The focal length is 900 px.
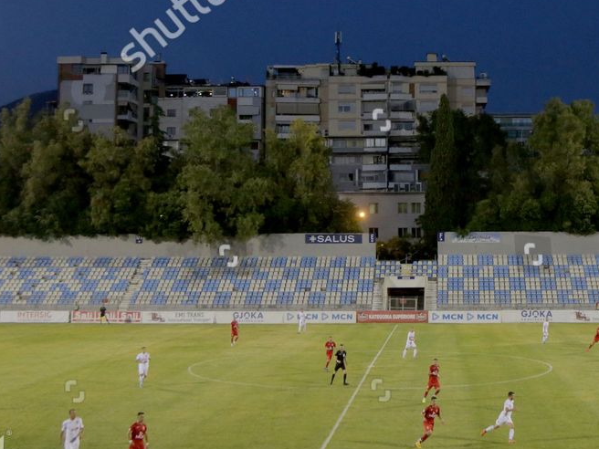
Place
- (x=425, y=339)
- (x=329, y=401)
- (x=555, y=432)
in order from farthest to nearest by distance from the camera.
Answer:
(x=425, y=339) > (x=329, y=401) > (x=555, y=432)

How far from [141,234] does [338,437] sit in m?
56.7

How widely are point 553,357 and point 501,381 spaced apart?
8.53 m

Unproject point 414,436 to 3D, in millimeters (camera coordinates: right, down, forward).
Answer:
(3484, 6370, 27298)

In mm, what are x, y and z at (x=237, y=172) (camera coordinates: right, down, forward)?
(-5310, -4609, 80931)

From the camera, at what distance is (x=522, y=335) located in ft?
185

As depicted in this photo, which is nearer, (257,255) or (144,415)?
(144,415)

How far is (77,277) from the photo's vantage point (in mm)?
78896

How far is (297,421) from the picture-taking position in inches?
1187

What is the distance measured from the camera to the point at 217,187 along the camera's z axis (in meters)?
80.0

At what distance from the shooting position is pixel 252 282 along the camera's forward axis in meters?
76.6

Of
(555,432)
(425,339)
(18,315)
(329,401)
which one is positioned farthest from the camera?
(18,315)

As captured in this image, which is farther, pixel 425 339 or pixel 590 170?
pixel 590 170

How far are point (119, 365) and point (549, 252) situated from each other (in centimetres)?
4315

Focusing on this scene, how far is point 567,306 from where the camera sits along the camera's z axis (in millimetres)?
68341

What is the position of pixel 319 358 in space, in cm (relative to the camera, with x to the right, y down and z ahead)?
(109, 675, 4639)

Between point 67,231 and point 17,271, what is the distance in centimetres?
531

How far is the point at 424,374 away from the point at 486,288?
32547 mm

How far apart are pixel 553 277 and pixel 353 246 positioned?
17192mm

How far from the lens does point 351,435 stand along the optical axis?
1090 inches

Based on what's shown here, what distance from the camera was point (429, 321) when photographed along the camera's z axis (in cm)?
6773

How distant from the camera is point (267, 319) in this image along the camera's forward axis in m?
68.7

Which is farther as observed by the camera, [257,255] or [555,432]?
[257,255]
